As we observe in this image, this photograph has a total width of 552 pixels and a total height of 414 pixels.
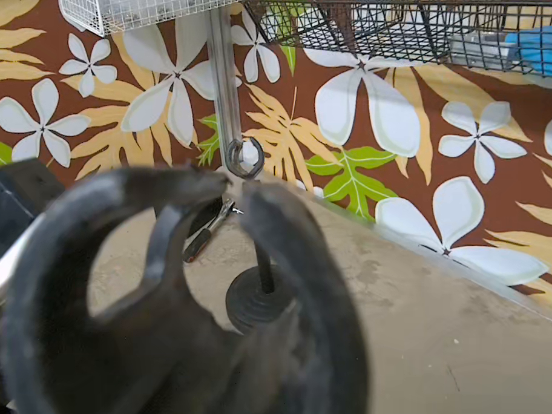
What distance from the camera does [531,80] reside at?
0.473 metres

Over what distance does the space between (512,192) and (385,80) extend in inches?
7.93

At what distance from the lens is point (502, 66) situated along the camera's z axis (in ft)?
1.130

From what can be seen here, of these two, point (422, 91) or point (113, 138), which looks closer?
point (422, 91)

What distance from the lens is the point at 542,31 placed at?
0.351 m

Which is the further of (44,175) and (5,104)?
(5,104)

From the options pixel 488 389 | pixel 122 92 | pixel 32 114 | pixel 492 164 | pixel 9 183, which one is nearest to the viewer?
pixel 9 183

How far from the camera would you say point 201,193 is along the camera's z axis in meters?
0.083

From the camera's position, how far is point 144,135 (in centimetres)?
76.7

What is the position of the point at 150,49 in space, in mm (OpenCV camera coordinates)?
(-234, -270, 717)

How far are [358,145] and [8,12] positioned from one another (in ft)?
1.850

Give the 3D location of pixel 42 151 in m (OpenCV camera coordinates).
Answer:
(-0.400, -0.089, 0.637)

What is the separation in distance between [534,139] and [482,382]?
0.812 ft

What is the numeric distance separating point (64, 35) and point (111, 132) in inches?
6.89

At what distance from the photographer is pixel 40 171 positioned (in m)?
0.157

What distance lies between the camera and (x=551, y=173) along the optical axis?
0.498 metres

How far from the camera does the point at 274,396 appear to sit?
0.234ft

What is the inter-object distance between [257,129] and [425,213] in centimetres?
36.7

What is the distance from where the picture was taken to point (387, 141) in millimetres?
633

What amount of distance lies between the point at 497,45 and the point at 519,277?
0.328 metres

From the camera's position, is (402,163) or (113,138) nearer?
(402,163)

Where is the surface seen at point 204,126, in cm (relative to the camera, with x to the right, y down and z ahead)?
(-15.9, -16.3, 86.4)

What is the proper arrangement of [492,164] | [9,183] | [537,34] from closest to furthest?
[9,183]
[537,34]
[492,164]
